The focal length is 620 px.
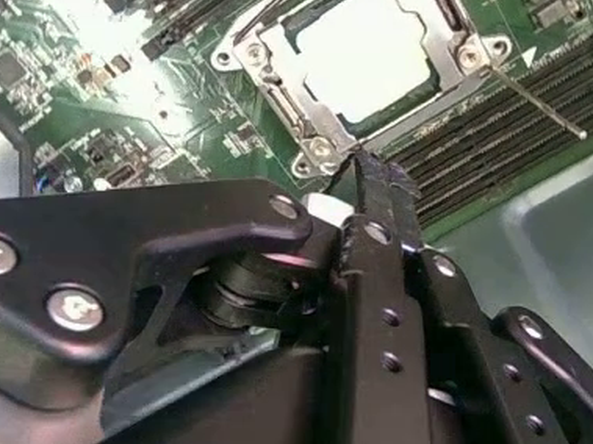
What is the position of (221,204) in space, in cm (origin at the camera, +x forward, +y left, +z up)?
(10.4, 1.2, 0.3)

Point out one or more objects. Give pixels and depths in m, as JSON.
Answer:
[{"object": "thin lever rod", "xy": [537, 105], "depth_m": 0.249}]

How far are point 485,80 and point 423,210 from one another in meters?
0.06

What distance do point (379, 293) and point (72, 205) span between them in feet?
0.15

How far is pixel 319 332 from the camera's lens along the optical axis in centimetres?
9.7

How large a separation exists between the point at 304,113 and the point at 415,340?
172mm

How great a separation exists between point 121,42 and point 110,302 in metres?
0.20

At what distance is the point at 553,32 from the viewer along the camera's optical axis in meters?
0.24

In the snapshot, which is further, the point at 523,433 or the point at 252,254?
the point at 252,254

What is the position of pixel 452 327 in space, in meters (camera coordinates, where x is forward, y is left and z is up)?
(0.102, -0.026, -0.018)

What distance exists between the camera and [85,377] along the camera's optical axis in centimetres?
6.9

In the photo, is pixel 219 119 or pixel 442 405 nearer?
pixel 442 405

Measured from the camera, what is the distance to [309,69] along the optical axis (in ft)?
0.79

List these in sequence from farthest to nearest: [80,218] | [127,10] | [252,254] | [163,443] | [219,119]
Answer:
[219,119] > [127,10] > [252,254] > [80,218] > [163,443]

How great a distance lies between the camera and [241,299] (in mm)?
108

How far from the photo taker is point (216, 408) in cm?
7.2

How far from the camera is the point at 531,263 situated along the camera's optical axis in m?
0.24

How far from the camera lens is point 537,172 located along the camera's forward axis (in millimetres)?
265
